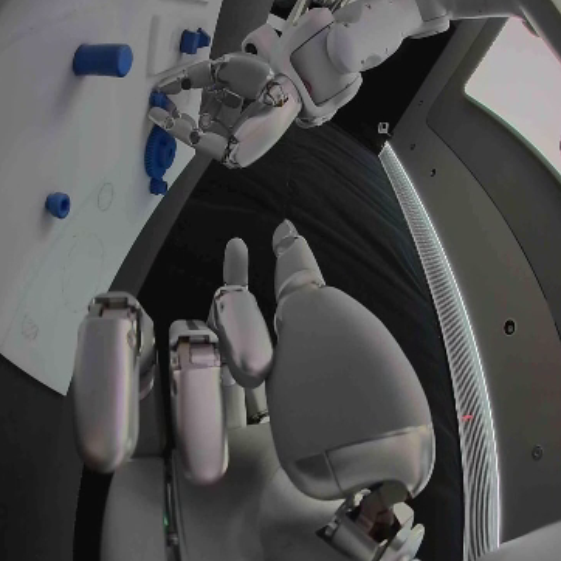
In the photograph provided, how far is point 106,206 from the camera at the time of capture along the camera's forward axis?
0.520 feet

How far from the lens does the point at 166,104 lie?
0.585 feet

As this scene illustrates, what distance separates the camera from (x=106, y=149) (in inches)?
5.18

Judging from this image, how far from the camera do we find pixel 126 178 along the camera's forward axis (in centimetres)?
18.0

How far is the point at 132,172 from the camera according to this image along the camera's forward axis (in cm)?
18.8

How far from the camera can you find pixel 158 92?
0.554 feet

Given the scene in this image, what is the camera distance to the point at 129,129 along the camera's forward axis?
15.4 cm
